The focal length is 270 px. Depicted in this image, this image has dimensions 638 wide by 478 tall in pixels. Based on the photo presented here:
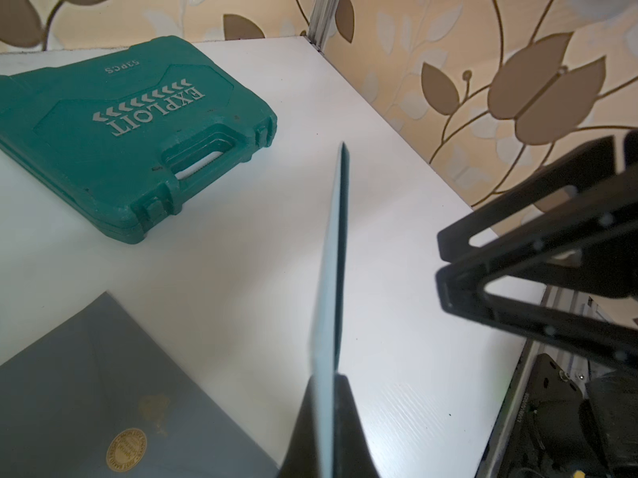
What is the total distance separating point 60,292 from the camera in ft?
0.801

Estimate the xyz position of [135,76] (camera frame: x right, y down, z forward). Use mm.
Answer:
(-214, -178, 320)

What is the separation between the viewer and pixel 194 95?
337mm

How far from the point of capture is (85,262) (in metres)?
0.261

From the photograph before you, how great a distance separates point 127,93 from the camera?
30.5cm

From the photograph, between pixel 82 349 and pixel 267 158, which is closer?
pixel 82 349

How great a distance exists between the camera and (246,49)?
522 mm

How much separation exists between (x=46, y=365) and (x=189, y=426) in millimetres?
120

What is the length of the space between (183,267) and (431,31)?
57.9 centimetres

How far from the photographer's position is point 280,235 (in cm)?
34.0

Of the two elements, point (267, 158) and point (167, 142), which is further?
point (267, 158)

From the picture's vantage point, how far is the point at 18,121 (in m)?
0.253

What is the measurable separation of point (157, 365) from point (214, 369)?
0.154 ft

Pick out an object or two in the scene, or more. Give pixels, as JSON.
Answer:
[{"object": "envelope", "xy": [333, 288]}]

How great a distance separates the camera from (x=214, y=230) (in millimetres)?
316

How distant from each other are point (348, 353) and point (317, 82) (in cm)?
48.6

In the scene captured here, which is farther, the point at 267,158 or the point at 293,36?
the point at 293,36

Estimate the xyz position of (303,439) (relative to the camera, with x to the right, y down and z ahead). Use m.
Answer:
(-0.004, 0.046, 0.066)
